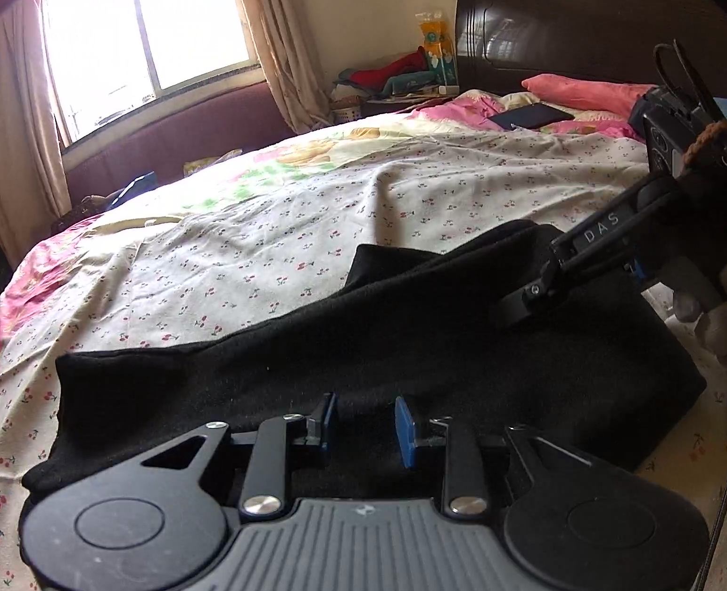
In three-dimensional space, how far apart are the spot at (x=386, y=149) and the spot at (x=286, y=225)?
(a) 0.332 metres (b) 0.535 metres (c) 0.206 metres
(a)
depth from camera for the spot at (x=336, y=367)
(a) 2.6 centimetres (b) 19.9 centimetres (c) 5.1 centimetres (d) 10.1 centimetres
(b)
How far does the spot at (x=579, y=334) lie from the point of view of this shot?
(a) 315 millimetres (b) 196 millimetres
(b)
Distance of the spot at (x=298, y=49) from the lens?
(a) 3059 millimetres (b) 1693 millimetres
(b)
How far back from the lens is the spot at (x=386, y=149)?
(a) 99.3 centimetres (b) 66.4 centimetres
(b)
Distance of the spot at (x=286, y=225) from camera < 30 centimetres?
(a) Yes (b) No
(b)
